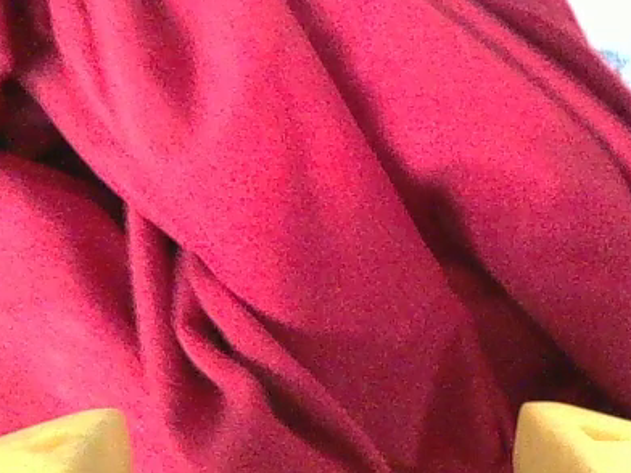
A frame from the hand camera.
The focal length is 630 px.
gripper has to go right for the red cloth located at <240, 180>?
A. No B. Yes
A.
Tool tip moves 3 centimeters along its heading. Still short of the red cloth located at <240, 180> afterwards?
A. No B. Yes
B.
